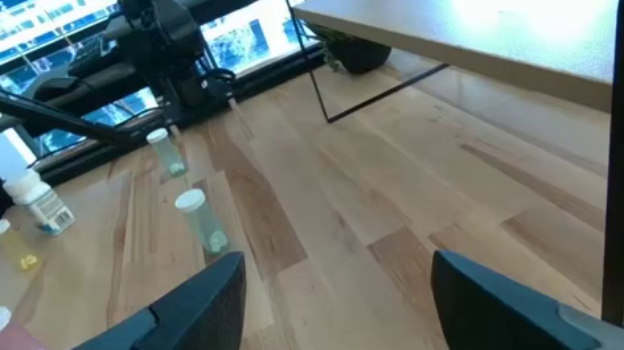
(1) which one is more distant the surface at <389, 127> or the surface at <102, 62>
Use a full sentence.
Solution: Of the surface at <389, 127> and the surface at <102, 62>, the one with the larger depth is the surface at <102, 62>.
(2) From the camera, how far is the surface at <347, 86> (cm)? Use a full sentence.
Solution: Relative to the camera, the surface at <347, 86> sits at a depth of 64.3 centimetres.
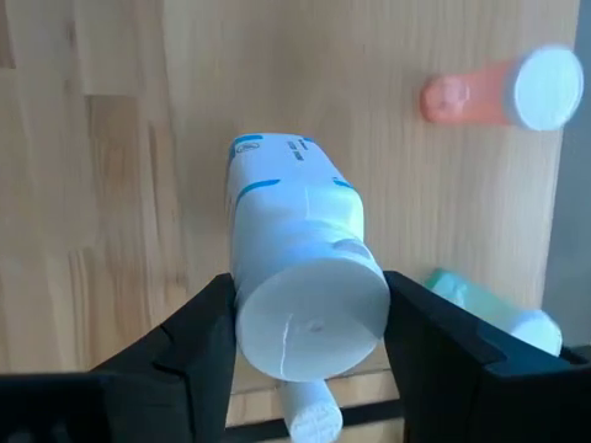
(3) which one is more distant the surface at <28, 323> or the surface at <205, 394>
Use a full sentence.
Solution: Of the surface at <28, 323> and the surface at <205, 394>, the one with the larger depth is the surface at <28, 323>.
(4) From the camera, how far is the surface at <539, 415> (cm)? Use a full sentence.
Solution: Relative to the camera, the surface at <539, 415> sits at a depth of 5.0 centimetres.
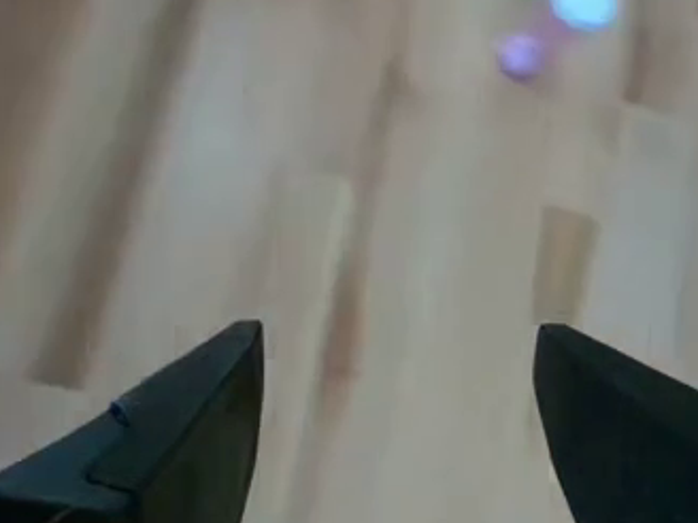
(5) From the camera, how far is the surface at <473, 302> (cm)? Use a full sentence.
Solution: Relative to the camera, the surface at <473, 302> sits at a depth of 31.6 centimetres.
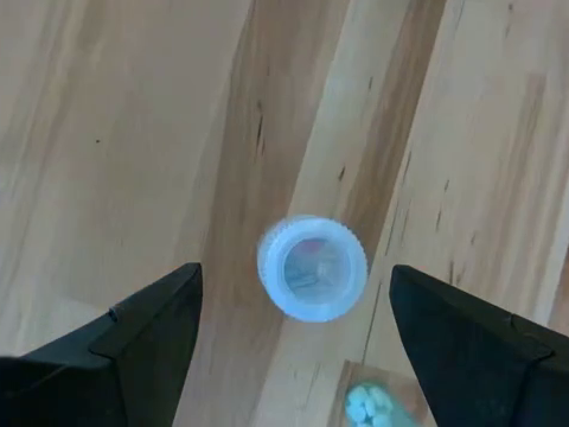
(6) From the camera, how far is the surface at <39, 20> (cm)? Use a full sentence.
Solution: Relative to the camera, the surface at <39, 20> sits at a depth of 16.7 centimetres.
